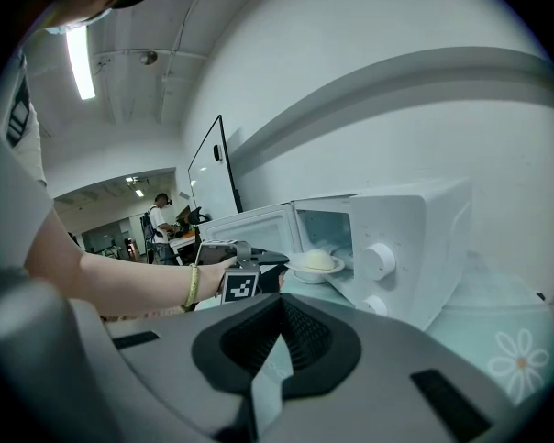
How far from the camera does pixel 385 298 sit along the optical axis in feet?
0.43

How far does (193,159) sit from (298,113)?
131.0 cm

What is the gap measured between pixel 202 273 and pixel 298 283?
325 mm

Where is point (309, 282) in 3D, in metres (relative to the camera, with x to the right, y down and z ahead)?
(0.104, 0.198, 0.417)

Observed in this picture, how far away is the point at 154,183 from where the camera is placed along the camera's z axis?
333.7 cm

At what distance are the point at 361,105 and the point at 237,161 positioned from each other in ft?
3.77

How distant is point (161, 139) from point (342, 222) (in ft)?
11.19

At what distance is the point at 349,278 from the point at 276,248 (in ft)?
0.94

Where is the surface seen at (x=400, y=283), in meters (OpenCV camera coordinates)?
(0.131, 0.066, 0.110)

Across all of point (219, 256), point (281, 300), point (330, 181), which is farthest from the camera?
point (330, 181)

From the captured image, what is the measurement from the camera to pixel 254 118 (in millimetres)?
809

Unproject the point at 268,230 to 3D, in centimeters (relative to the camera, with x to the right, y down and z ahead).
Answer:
(-3.3, 3.4, 51.5)

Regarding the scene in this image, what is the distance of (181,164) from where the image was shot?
2347 millimetres

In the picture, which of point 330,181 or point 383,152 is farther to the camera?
point 330,181

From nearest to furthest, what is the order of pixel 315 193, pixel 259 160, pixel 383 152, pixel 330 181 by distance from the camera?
pixel 383 152
pixel 330 181
pixel 315 193
pixel 259 160

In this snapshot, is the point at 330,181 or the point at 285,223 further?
the point at 330,181

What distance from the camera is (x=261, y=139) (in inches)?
37.57

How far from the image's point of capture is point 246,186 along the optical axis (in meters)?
1.32

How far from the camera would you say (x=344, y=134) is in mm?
607

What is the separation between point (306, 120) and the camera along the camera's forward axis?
0.72 m

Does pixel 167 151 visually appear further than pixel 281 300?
Yes

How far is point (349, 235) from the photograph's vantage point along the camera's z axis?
57.0 cm

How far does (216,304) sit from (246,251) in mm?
303
